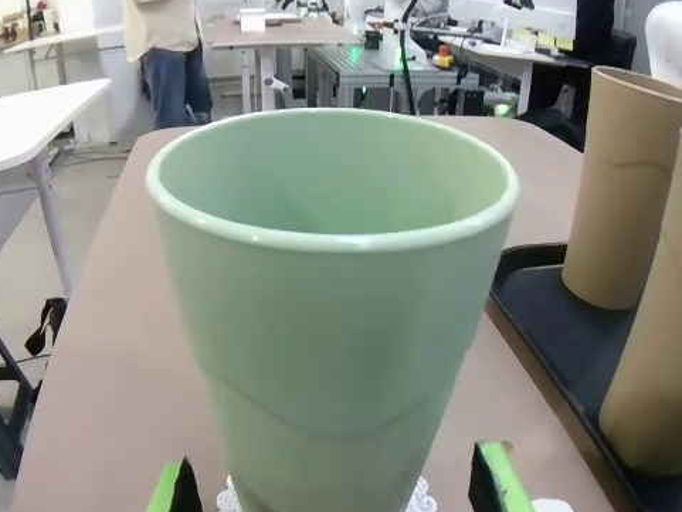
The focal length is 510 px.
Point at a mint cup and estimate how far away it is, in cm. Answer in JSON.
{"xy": [336, 352], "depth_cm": 10.1}
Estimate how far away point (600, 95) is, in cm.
26.9
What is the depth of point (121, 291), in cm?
34.7
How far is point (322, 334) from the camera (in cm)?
9.8
